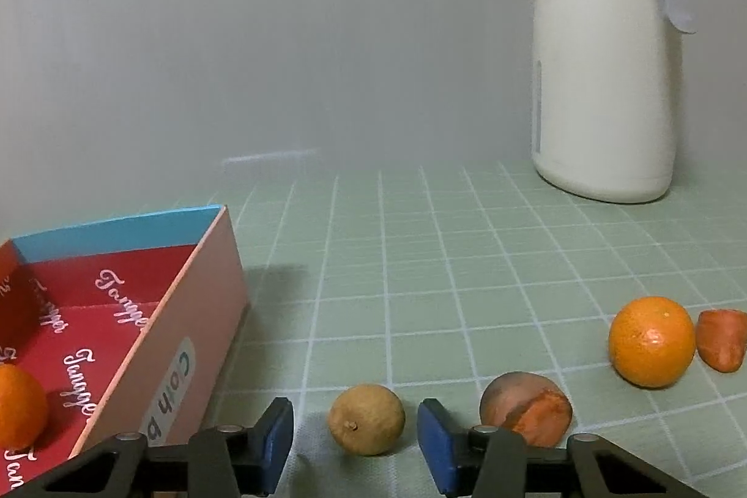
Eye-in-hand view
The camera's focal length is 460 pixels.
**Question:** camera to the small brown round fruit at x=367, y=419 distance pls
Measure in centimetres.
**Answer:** About 14.9 cm

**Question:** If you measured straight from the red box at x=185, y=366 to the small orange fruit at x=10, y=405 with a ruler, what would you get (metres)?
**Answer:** About 0.088 m

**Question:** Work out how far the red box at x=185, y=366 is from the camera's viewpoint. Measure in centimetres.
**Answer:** About 16.8 cm

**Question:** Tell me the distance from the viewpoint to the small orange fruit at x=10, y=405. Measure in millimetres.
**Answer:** About 154 mm

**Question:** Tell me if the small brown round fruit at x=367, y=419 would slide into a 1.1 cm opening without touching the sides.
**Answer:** Nope

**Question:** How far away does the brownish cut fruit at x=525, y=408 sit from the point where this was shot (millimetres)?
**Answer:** About 137 mm

